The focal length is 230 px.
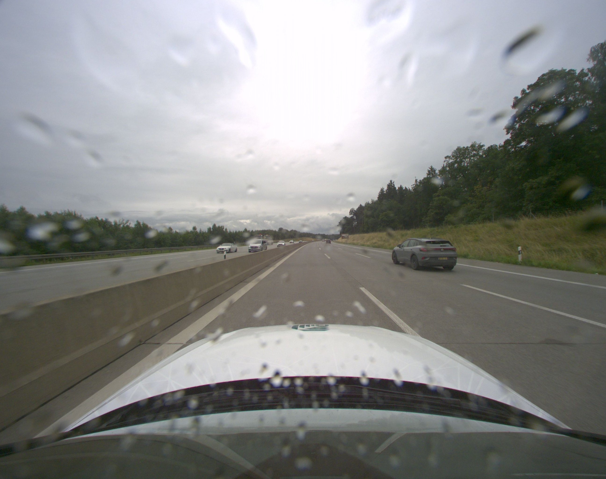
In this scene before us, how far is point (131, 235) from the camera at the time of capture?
6904 centimetres

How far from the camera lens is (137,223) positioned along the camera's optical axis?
73854 mm

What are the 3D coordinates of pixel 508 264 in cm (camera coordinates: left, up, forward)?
(-1153, -151, 1298)

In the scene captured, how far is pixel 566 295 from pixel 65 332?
10192mm

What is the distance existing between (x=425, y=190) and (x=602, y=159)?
158 ft

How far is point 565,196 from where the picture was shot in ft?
84.8

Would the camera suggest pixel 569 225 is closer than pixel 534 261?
No

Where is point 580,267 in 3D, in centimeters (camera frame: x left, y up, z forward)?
(-1325, -142, 1100)

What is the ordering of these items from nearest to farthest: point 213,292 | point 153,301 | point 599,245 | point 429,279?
point 153,301 < point 213,292 < point 429,279 < point 599,245

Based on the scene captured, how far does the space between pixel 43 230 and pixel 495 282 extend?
71.3 meters

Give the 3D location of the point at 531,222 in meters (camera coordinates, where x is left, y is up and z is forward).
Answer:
(-19.95, 1.38, 20.14)

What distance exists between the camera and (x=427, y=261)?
10071 millimetres

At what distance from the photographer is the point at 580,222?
16.4 metres

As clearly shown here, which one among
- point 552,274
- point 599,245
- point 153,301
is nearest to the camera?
point 153,301

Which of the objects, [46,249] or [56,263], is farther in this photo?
[46,249]

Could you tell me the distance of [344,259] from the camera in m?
17.1

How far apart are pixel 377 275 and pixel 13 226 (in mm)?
65375

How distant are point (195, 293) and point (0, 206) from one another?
69628 millimetres

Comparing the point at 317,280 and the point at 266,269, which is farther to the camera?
the point at 266,269

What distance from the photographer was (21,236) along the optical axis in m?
42.6

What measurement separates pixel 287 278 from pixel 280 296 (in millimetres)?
2928

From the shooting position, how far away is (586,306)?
5062mm

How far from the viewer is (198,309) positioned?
5.02 metres
